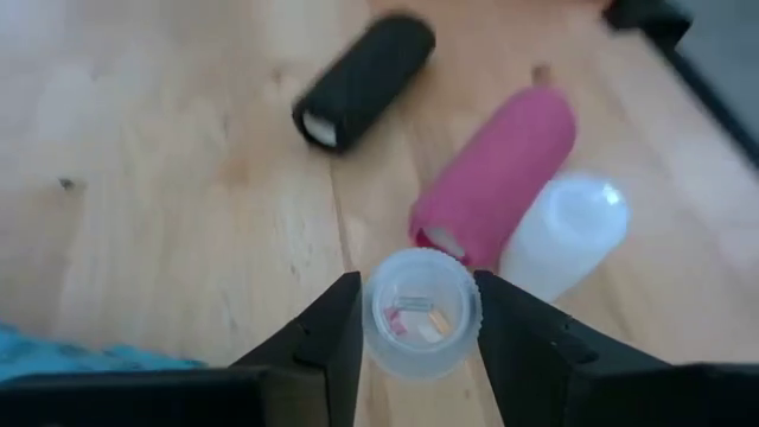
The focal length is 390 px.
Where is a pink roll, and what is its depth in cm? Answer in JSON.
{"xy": [467, 212], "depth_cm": 16.4}
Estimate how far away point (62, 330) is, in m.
0.18
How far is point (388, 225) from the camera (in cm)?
20.1
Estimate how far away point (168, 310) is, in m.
0.18
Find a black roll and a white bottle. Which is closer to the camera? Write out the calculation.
Black roll: pixel (340, 106), depth ≈ 20.1 cm
White bottle: pixel (571, 231), depth ≈ 13.3 cm
Depths: 13.3 < 20.1
Closer: white bottle
